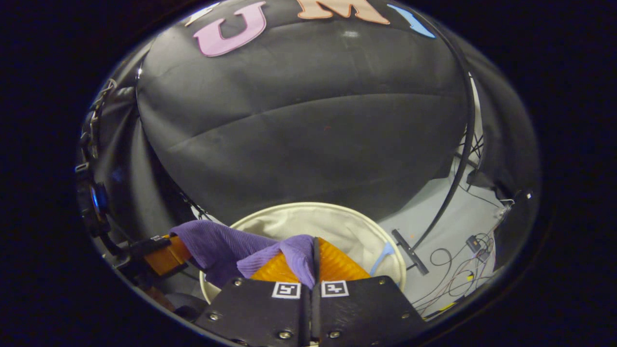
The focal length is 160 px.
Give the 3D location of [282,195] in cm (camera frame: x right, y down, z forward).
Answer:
(-9.5, 9.2, 55.3)

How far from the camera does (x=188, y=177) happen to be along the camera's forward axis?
476 mm

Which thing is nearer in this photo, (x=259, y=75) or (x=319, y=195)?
(x=259, y=75)

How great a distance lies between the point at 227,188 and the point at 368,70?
25.50 inches

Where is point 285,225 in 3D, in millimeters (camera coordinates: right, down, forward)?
(-53, 133, 332)

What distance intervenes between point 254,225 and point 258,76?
0.443 metres

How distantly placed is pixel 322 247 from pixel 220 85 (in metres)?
0.507

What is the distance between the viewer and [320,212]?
1.035 feet

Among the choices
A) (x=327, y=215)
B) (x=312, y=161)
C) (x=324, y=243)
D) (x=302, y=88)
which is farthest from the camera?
(x=312, y=161)

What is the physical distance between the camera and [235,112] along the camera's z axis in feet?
1.257

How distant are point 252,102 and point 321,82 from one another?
7.80 inches

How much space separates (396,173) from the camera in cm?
54.2

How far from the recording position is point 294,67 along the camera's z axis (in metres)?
0.329

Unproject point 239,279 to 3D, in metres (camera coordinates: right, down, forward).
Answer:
(-0.040, 0.068, 0.062)

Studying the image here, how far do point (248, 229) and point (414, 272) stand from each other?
2.586 feet

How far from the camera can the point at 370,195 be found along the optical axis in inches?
23.46

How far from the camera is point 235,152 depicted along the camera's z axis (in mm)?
446

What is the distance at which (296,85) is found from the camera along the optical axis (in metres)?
0.359

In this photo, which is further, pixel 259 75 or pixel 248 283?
pixel 259 75

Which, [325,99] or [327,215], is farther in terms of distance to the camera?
[325,99]

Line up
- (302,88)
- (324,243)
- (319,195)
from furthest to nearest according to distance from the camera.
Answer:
(319,195) → (302,88) → (324,243)

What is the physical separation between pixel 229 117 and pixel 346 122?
0.345 m

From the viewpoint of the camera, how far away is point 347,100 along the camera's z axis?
15.11 inches
